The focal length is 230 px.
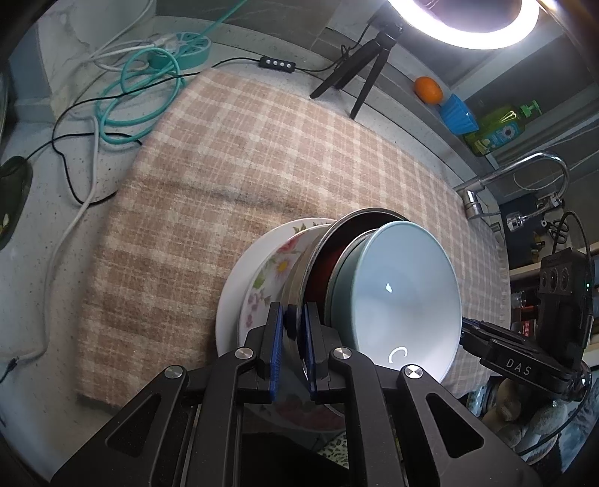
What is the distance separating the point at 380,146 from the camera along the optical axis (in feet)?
1.13

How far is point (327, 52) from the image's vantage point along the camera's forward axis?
0.33m

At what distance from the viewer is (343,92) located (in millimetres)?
404

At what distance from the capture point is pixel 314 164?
0.27 m

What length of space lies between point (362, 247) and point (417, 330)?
7.4 centimetres

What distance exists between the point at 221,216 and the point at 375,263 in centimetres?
14.7

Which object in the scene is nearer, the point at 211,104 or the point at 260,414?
the point at 260,414

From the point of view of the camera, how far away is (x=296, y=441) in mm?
180

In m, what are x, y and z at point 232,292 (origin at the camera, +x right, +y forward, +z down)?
(-0.049, 0.169, 0.033)

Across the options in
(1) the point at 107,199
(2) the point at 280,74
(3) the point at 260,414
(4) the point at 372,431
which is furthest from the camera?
(2) the point at 280,74

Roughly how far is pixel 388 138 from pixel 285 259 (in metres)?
0.40

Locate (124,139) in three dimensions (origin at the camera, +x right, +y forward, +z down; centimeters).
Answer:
(-20.2, 19.2, -12.8)

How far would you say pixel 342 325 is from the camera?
4.08 inches

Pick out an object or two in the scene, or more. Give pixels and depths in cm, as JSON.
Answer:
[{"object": "plaid cloth", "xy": [262, 157], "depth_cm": 23.9}]

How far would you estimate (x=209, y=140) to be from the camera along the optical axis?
0.715 feet

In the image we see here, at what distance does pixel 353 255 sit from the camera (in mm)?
118

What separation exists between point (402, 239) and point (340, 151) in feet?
0.67

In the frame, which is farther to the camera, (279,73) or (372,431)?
(279,73)
